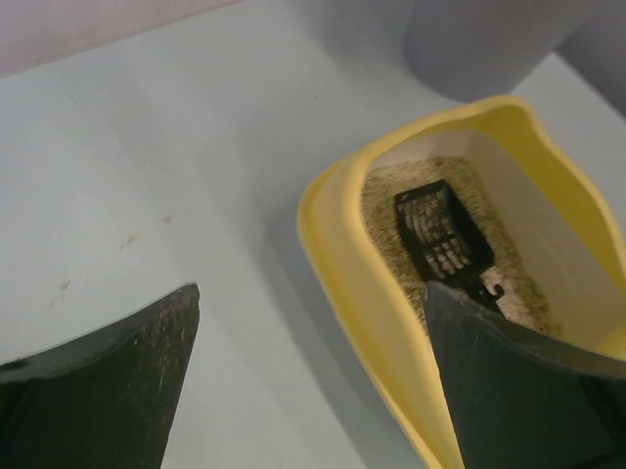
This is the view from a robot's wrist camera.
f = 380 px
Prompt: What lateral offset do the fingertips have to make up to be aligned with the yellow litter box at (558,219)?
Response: right: 10.6 inches

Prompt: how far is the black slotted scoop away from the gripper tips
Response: 12.5 inches

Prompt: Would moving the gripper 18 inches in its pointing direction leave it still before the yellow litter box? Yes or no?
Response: no

